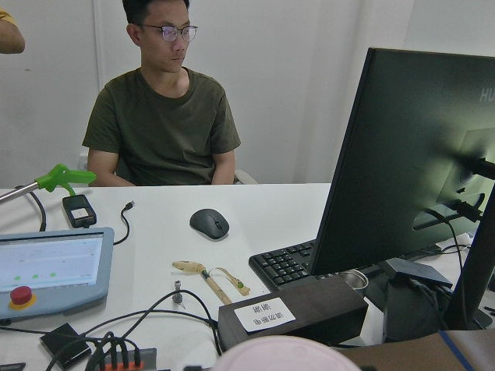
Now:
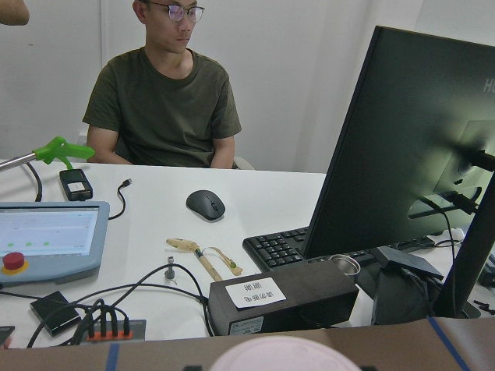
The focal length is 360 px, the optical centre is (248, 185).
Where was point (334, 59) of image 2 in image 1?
[328, 67]
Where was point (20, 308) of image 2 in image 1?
[30, 343]
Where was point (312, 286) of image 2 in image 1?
[322, 304]
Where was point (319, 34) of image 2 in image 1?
[312, 43]
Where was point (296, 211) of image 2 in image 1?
[301, 224]
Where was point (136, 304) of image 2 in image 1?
[145, 331]
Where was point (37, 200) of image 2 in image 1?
[41, 230]
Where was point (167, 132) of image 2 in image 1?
[167, 150]
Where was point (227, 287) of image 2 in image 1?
[236, 311]
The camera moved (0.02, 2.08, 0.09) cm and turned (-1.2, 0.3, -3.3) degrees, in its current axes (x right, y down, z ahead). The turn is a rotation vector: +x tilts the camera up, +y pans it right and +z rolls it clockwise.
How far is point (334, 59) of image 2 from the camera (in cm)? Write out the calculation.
Same point in image 1: (328, 67)
Lens distortion: small
Without the rotation = (328, 67) rotated by (1.2, -0.3, 3.3) degrees = (333, 64)
Disparity in y = 64 − 59 = 5 px, too small to triangulate
Estimated depth ≈ 193.3 cm
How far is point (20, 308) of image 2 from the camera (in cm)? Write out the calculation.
Same point in image 1: (30, 343)
Lens distortion: small
Without the rotation = (30, 343) rotated by (1.2, -0.3, 3.3) degrees = (21, 322)
Disparity in y = 322 − 308 = 14 px
Pixels from centre = 322 − 185 = 137 px
Depth = (focal length × move down − pixels from centre × move ahead) / disparity = (360 × 2.08 − 137 × 0.09) / 14 = (748.8 − 12.33) / 14 = 736.47 / 14 = 52.6 cm
